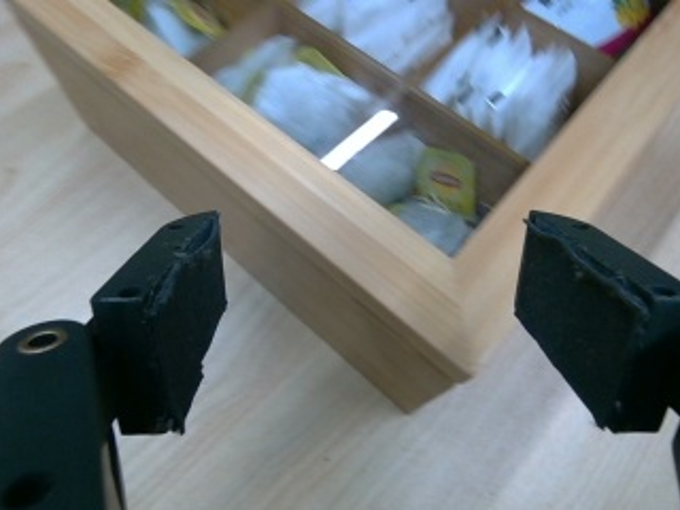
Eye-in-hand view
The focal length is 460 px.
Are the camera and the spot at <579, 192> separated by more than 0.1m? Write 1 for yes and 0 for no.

1

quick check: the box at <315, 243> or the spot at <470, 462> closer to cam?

The box at <315, 243>

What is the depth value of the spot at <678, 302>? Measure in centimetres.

6.8cm

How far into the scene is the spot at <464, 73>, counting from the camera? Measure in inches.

7.1in

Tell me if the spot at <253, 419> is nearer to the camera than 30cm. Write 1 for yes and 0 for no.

1

